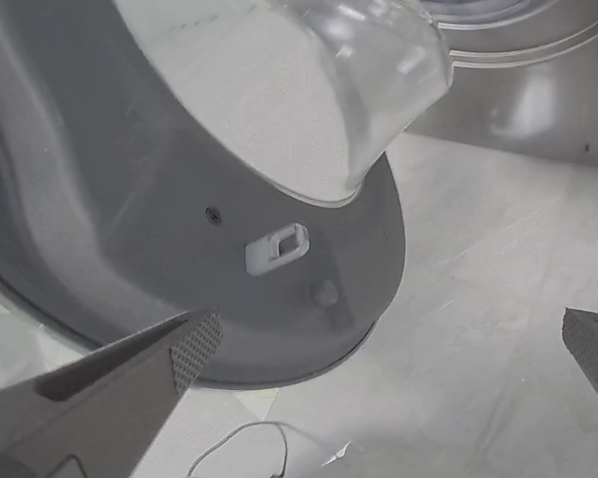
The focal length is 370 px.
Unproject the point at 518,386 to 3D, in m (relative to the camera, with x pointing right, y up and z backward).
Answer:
(0.276, -0.214, -0.445)

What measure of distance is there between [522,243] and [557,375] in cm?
19.5

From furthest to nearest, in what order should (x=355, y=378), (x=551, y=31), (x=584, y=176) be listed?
(x=355, y=378) > (x=584, y=176) > (x=551, y=31)

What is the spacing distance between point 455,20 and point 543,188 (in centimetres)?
32.4

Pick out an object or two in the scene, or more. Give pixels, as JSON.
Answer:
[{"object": "door", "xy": [25, 121]}]

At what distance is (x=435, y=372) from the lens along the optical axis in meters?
0.524

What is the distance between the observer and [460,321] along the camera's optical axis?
0.525m

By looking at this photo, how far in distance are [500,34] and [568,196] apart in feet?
0.981

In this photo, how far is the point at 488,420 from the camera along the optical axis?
455 millimetres

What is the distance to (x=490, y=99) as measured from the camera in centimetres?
42.7

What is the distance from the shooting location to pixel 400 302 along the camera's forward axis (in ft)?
1.956

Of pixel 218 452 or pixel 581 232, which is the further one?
pixel 218 452

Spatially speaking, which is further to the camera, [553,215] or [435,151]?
[435,151]

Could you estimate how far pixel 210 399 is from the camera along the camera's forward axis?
30.33 inches

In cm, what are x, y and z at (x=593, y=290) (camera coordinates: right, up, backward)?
(38.5, -9.5, -41.4)

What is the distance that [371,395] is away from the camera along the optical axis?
57.4 cm

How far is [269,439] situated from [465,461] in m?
0.336

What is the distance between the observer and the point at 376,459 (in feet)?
1.753
